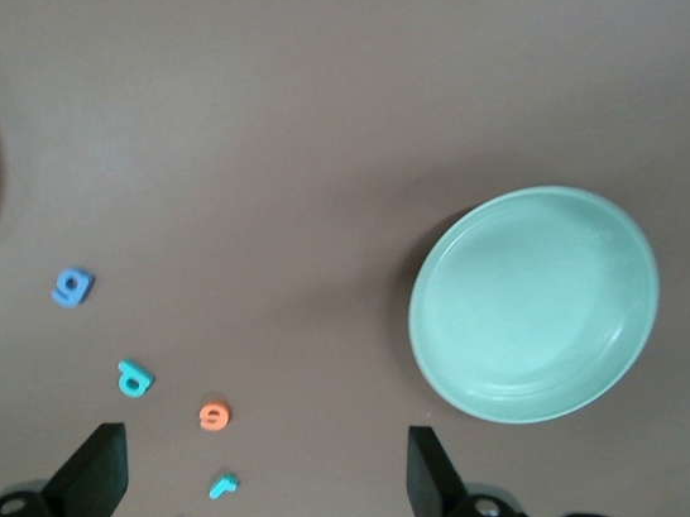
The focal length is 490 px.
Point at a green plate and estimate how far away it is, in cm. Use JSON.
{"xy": [535, 298], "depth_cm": 40.7}
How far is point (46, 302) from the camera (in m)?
0.41
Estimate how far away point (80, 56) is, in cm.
36.5
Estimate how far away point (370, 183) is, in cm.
38.7
